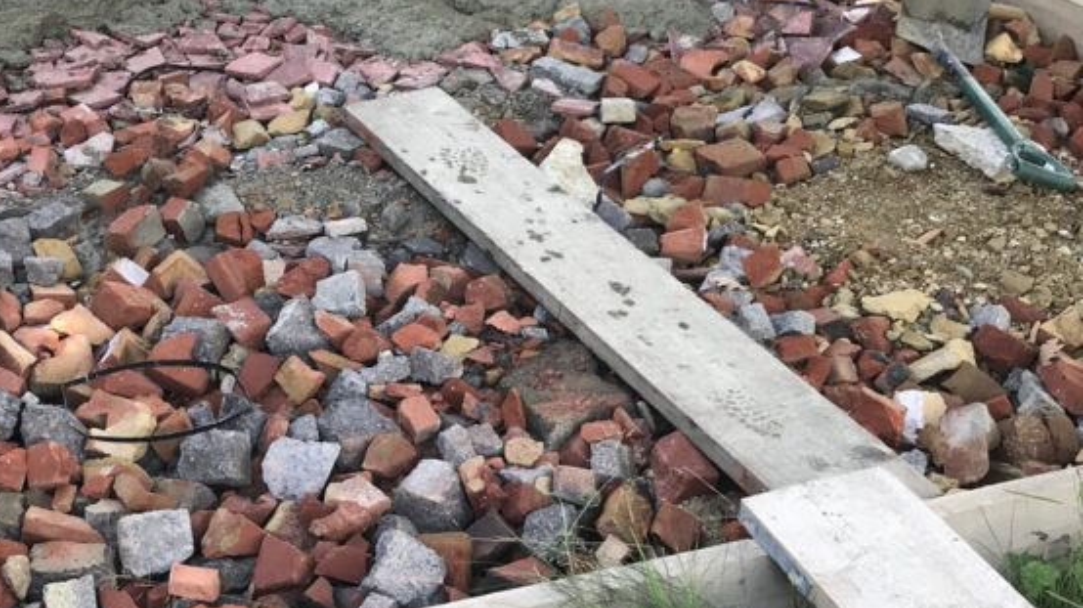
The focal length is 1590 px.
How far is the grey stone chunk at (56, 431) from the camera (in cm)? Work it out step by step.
Edge pixels: (19, 422), (86, 437)
True span ≈ 13.8 cm
Apparent span = √((86 − 19)² + (437 − 422)²) = 69 px
Distance = focal length × true span / apparent span = 1590 × 13.8 / 69 = 318.0 cm
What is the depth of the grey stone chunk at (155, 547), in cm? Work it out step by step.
Edge pixels: (115, 543), (195, 543)
True span ≈ 14.5 cm
Apparent span = 195 − 115 = 80 px
Distance = focal length × true span / apparent span = 1590 × 14.5 / 80 = 288.2 cm
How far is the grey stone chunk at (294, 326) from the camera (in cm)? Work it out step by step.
Edge pixels: (299, 296), (298, 355)
True span ≈ 12.9 cm
Apparent span = √((299 − 298)² + (355 − 296)²) = 59 px
Distance = focal length × true span / apparent span = 1590 × 12.9 / 59 = 347.6 cm
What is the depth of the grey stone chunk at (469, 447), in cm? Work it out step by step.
Edge pixels: (438, 450), (500, 437)
True span ≈ 12.7 cm
Apparent span = √((500 − 438)² + (450 − 437)²) = 63 px
Distance = focal length × true span / apparent span = 1590 × 12.7 / 63 = 320.5 cm
